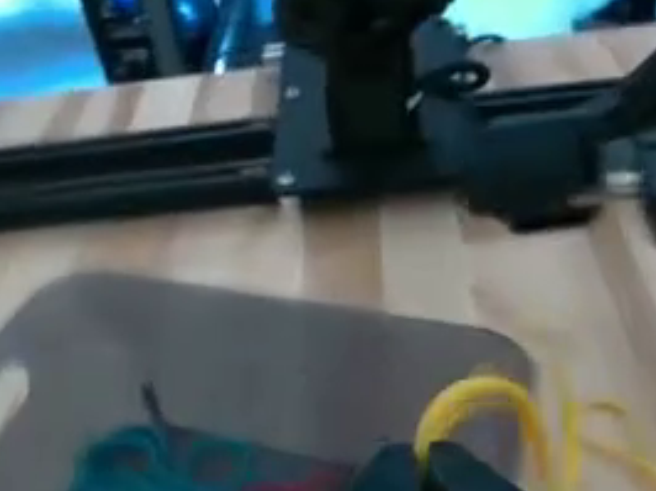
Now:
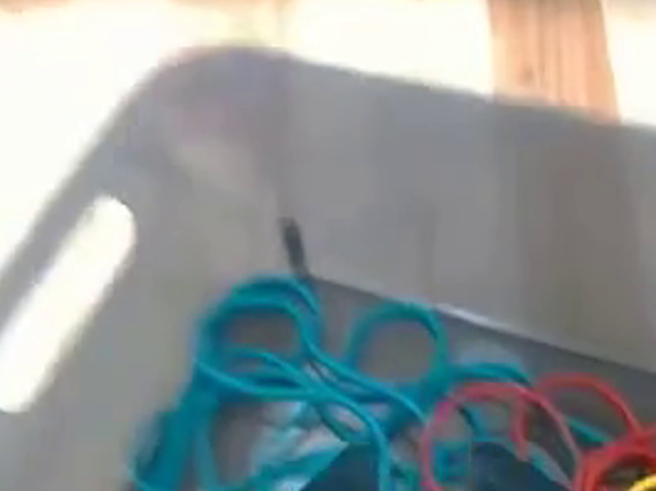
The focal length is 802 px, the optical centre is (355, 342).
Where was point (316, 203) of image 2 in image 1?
[163, 372]
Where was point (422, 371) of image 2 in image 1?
[233, 480]
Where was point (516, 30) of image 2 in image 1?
[322, 255]
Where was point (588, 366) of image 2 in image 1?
[344, 467]
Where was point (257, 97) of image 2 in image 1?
[115, 303]
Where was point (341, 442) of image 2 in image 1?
out of view
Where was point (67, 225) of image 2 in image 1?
out of view
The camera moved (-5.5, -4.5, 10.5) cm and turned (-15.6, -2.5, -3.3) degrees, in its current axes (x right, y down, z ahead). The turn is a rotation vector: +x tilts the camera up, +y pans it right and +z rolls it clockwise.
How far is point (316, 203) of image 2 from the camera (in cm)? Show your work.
Same point in image 1: (163, 372)
Lens distortion: small
Corrected for the turn = (163, 372) rotated by (15.6, 2.5, 3.3) degrees = (200, 140)
Disparity in x = 200 - 316 = -116 px
Pixels from centre = 200 - 355 = -155 px
Depth = (focal length * move right - pixels from centre * move ahead) / disparity = (802 * (-5.5) - (-155) * 10.5) / (-116) = (-4411 - (-1627.5)) / (-116) = -2783.5 / (-116) = 24.0 cm
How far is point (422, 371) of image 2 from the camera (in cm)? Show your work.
Same point in image 1: (233, 480)
Lens distortion: small
Corrected for the turn = (233, 480) rotated by (15.6, 2.5, 3.3) degrees = (268, 254)
Disparity in x = 268 - 422 = -154 px
Pixels from centre = 268 - 355 = -87 px
Depth = (focal length * move right - pixels from centre * move ahead) / disparity = (802 * (-5.5) - (-87) * 10.5) / (-154) = (-4411 - (-913.5)) / (-154) = -3497.5 / (-154) = 22.7 cm
